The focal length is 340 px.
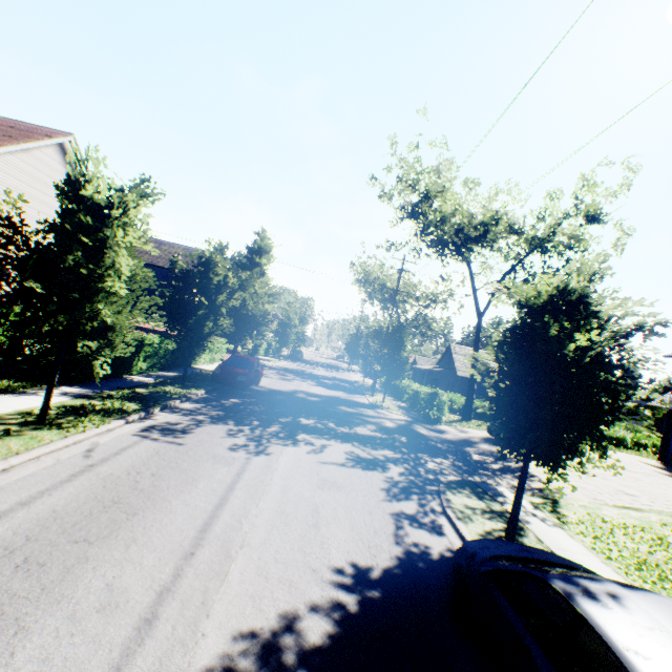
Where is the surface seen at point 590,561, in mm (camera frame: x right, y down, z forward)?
(5618, 4970, 7414)

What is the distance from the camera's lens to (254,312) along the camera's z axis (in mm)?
21328

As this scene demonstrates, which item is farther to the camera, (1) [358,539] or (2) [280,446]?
(2) [280,446]

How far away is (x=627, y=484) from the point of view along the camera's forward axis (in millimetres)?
14000

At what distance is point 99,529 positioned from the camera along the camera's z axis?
4941 millimetres

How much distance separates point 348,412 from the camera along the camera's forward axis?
61.5ft

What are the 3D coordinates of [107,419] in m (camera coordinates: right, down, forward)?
(-6.06, 2.21, 8.91)

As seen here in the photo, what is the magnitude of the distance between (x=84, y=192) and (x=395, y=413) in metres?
19.1

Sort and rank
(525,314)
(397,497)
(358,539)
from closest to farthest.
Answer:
(358,539), (525,314), (397,497)

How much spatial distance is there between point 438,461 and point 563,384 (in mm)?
7666

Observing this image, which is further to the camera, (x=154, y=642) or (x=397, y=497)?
(x=397, y=497)

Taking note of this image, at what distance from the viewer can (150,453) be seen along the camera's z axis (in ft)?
25.9

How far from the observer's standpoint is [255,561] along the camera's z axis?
5047 millimetres

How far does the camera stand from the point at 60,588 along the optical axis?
3844 millimetres

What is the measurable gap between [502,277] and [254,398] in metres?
20.3

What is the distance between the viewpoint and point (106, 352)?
796 centimetres

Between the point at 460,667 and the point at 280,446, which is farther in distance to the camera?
the point at 280,446

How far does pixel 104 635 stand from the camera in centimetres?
343

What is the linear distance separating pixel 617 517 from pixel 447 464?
513 cm

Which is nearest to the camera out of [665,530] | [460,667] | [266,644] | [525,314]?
[266,644]

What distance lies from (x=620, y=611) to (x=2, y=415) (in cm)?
1139

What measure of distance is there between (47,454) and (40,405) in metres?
2.99

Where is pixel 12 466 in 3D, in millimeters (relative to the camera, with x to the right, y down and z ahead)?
(-5784, 2334, 6000)
